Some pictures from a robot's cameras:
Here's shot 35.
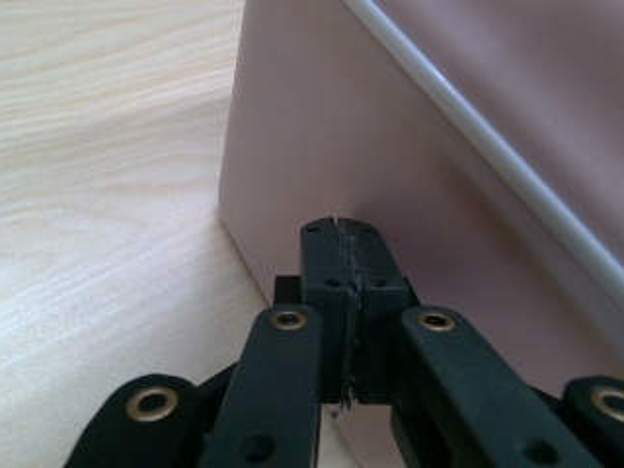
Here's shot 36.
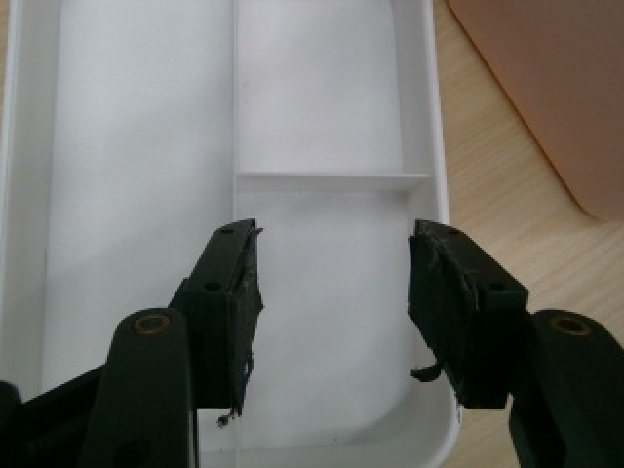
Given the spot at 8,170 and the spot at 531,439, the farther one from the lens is the spot at 8,170.
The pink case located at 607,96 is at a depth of 6.1 in.
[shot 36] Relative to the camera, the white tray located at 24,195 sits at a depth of 5.8 in.
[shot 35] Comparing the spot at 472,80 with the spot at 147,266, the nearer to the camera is the spot at 472,80.
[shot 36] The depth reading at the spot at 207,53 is 7.2 in.
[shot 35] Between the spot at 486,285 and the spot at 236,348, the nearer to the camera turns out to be the spot at 486,285.
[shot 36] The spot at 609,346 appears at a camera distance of 2.6 in.
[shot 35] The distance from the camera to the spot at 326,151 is 4.5 in.
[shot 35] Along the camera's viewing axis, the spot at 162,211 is 7.5 in out.
